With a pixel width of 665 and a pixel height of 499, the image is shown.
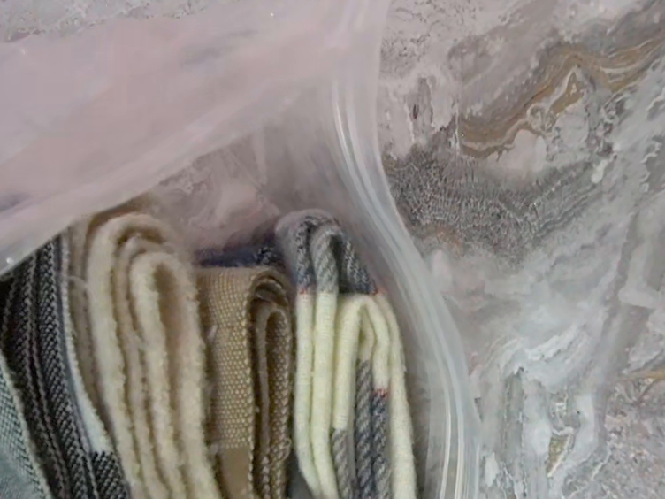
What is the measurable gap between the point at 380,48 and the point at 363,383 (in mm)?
132

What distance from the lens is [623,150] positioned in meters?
0.187

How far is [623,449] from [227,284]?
0.486 ft

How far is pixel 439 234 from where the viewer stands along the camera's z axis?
237 mm

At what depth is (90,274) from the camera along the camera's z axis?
0.214 metres

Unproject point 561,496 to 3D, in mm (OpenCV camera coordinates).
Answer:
(81, 81, 190)

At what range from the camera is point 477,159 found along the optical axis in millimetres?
227

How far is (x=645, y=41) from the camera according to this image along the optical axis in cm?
18.5

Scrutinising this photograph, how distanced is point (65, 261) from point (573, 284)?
16.5 centimetres

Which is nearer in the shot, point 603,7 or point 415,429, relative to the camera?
point 603,7

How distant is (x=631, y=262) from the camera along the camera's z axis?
0.593 ft

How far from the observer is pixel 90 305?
0.696 ft

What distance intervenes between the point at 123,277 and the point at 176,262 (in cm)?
1.7

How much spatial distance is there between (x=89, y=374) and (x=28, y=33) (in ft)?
1.212

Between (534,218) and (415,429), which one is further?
(415,429)

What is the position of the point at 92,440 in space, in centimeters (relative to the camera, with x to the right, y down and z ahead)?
(-7.4, 5.9, 20.7)

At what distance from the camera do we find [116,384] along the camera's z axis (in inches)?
8.23

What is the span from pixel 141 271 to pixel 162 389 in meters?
0.037

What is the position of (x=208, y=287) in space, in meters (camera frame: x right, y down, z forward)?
(-0.042, 0.014, 0.231)

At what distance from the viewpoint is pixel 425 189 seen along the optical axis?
0.801 ft
